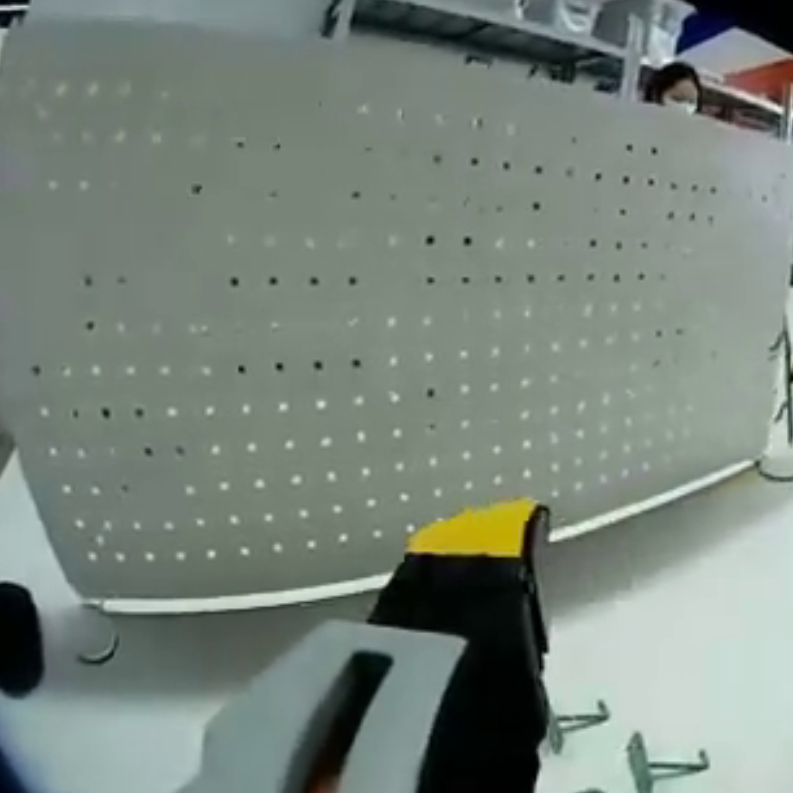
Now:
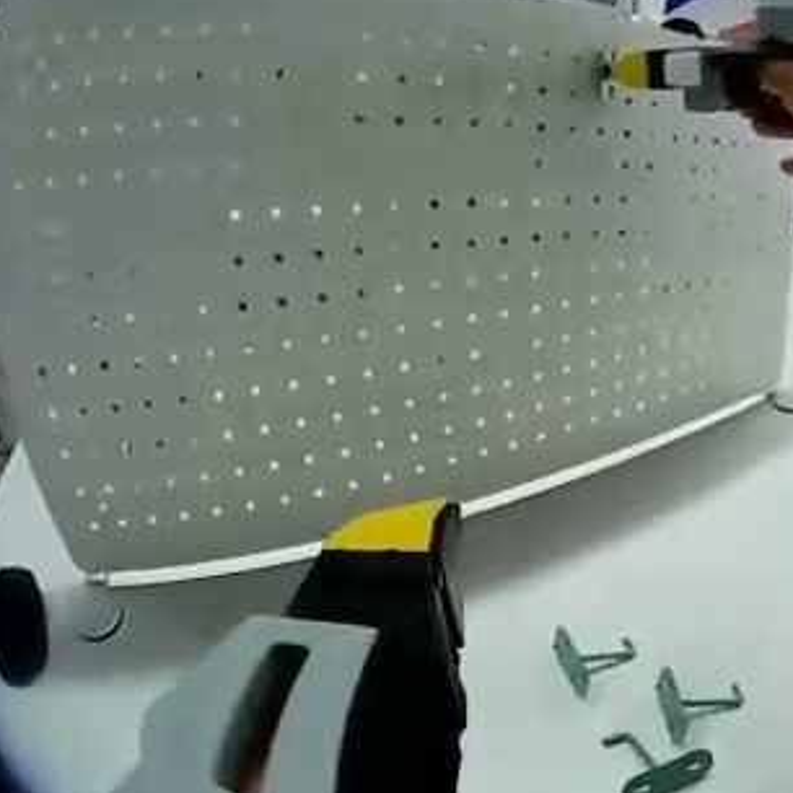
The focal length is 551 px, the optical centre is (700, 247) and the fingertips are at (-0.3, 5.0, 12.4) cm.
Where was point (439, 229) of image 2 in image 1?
[435, 264]
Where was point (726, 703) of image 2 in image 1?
[692, 767]
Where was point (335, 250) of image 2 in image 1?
[332, 278]
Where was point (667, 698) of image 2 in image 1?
[636, 760]
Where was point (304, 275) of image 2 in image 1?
[302, 300]
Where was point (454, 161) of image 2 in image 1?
[455, 199]
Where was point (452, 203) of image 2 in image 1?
[449, 240]
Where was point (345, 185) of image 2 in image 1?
[345, 218]
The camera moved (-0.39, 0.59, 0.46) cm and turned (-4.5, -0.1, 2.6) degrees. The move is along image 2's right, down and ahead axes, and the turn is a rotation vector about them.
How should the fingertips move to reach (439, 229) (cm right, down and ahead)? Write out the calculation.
In image 1: (435, 264)
Lens distortion: too large to triangulate
Depth by eye ~ 32.0 cm
Right of the camera ~ -16.5 cm
Down from the camera ~ -1.2 cm
Offset = (right, down, depth) - fingertips = (-16.5, -1.2, 32.0) - (-0.3, 5.0, 12.4) = (-16.2, -6.2, 19.6) cm
If I closed now, would that point be between the fingertips? no
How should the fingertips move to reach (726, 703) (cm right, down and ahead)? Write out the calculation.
In image 1: (692, 767)
Lens distortion: too large to triangulate
Depth by eye ~ 20.6 cm
Right of the camera ~ 1.3 cm
Down from the camera ~ 22.9 cm
Offset = (right, down, depth) - fingertips = (1.3, 22.9, 20.6) - (-0.3, 5.0, 12.4) = (1.6, 17.9, 8.2) cm
If I closed now, would that point be between the fingertips? no
